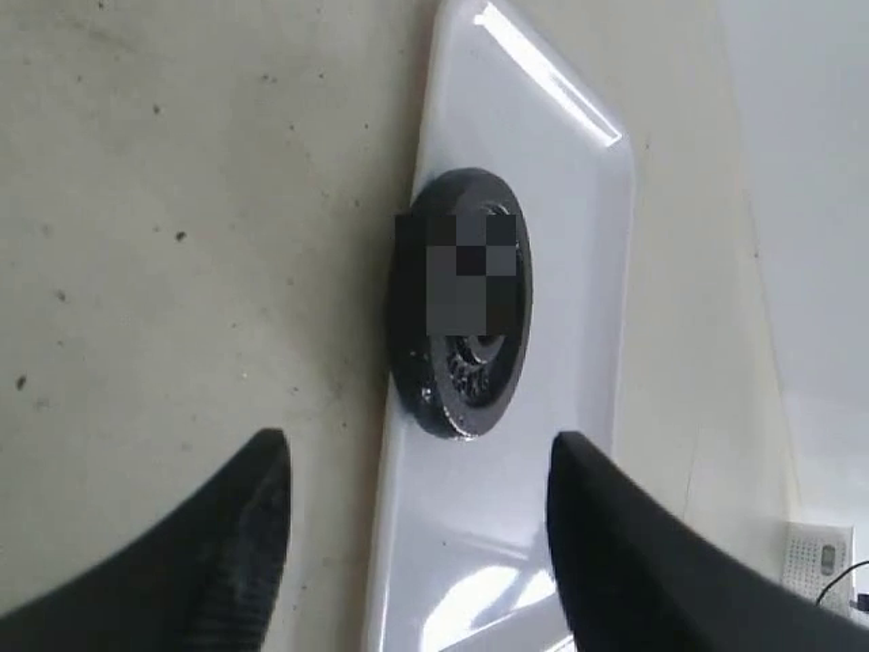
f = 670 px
alignment move for the white glossy rectangular tray near (459, 557)?
A: 0.012m to the right and 0.110m up
B: 0.012m to the right and 0.110m down

B: 0.012m to the right and 0.110m down

If the hand keeps moving straight where it points, how far until the fingertips are level with the white glossy rectangular tray near (459, 557)?
A: 0.425m
B: 0.210m
C: 0.103m
D: 0.863m

C: 0.103m

